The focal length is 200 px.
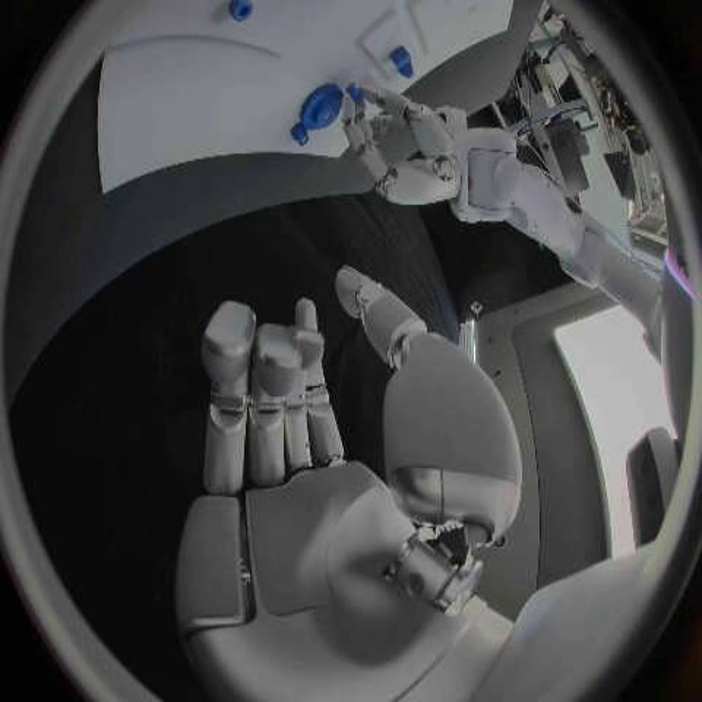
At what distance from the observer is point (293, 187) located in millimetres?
351

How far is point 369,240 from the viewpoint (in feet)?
4.360

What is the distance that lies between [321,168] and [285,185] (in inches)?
3.45

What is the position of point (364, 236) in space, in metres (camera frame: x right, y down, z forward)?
(0.136, -0.641, 1.287)

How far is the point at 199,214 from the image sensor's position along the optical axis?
21.2 centimetres

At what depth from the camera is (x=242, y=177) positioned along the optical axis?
218 mm

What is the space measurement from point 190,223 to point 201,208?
2.5 centimetres

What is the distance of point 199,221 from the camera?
8.83 inches

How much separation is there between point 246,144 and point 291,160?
113mm

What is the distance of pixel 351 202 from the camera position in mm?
1219

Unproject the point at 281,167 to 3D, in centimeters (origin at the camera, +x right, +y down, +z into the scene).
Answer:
(-10.6, -24.3, 26.2)

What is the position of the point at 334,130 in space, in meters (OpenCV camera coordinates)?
(-0.019, -0.292, 0.248)

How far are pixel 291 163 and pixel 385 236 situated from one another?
1.428 m

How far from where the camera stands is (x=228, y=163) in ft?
0.579

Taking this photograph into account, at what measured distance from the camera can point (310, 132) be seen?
0.222m

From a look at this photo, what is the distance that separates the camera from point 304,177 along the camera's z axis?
34.2cm
